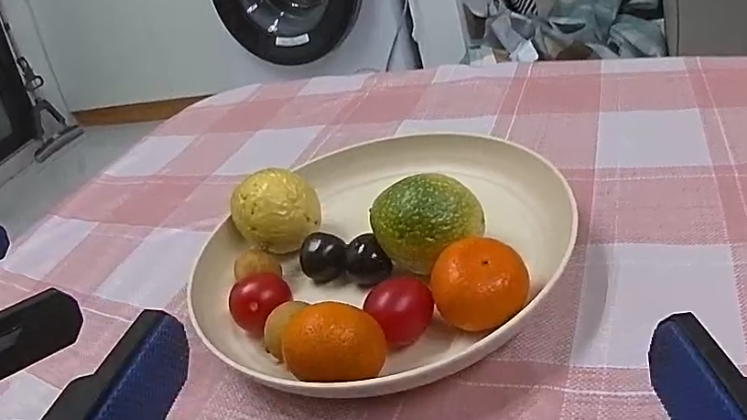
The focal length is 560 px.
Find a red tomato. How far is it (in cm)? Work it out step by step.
Pixel: (400, 301)
Edges: (383, 281), (420, 334)
Size in the image = √((420 − 383)² + (334 − 281)²) = 65 px
Physical size ≈ 2.7 cm
Depth = focal length × physical size / size in the image = 560 × 2.7 / 65 = 23.3 cm
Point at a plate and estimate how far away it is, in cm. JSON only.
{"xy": [527, 198], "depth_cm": 29.8}
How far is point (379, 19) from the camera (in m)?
1.392
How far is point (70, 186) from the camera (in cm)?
169.5
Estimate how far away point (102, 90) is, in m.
2.039
